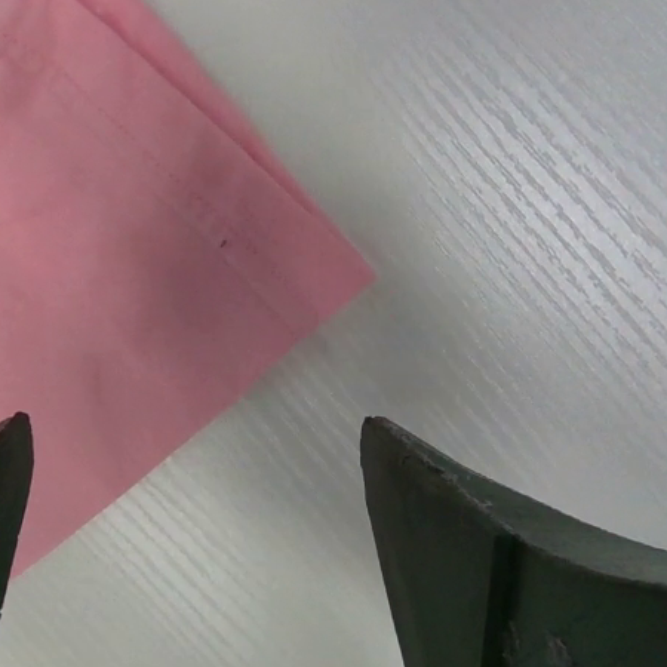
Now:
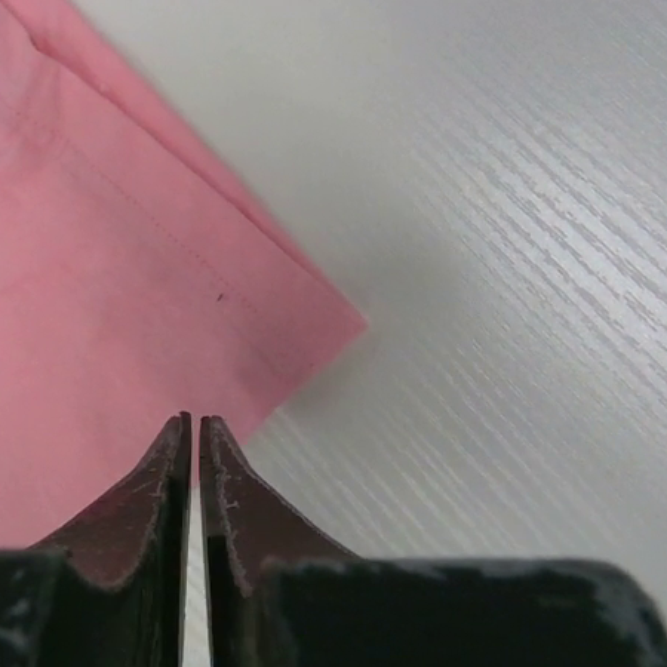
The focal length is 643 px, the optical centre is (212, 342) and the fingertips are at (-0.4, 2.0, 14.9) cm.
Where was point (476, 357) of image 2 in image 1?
[480, 310]
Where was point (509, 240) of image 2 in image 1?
[522, 193]
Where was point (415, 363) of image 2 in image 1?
[420, 314]
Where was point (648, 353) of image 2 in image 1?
[650, 311]
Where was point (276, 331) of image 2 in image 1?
[282, 279]
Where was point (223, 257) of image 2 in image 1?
[226, 199]
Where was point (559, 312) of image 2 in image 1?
[567, 268]
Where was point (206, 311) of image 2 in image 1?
[208, 257]
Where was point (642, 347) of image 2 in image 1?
[645, 305]
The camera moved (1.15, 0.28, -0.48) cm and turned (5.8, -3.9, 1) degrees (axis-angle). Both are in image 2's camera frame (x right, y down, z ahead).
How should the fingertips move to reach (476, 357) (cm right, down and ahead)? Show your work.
In image 1: (480, 310)
Lens distortion: small
Without the rotation = (480, 310) rotated by (-5.8, 3.9, -1) degrees = (533, 370)
Shift in x = 533 - 476 = 57 px
Pixels from centre = 533 - 212 = 321 px
Depth = (focal length · move right - pixels from centre · move ahead) / shift = (643 · 1.15 - 321 · (-0.48)) / 57 = (739.45 - (-154.08)) / 57 = 893.53 / 57 = 15.7 cm
Right of the camera = (x - centre x) · depth / focal length = (476 - 212) · 15.7 / 643 = 6.4 cm
Down from the camera = (y - centre y) · depth / focal length = (357 - 342) · 15.7 / 643 = 0.4 cm
From the fingertips = (right, down, depth) - fingertips = (6.4, 0.4, 15.7) - (-0.4, 2.0, 14.9) = (6.8, -1.6, 0.8) cm
Between the fingers? no
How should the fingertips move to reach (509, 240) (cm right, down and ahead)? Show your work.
In image 1: (522, 193)
Lens distortion: small
Without the rotation = (522, 193) rotated by (-5.8, 3.9, -1) degrees = (569, 250)
Shift in x = 569 - 509 = 60 px
Pixels from centre = 569 - 212 = 357 px
Depth = (focal length · move right - pixels from centre · move ahead) / shift = (643 · 1.15 - 357 · (-0.48)) / 60 = (739.45 - (-171.36)) / 60 = 910.81 / 60 = 15.2 cm
Right of the camera = (x - centre x) · depth / focal length = (509 - 212) · 15.2 / 643 = 7.0 cm
Down from the camera = (y - centre y) · depth / focal length = (240 - 342) · 15.2 / 643 = -2.4 cm
From the fingertips = (right, down, depth) - fingertips = (7.0, -2.4, 15.2) - (-0.4, 2.0, 14.9) = (7.4, -4.4, 0.3) cm
Between the fingers? no
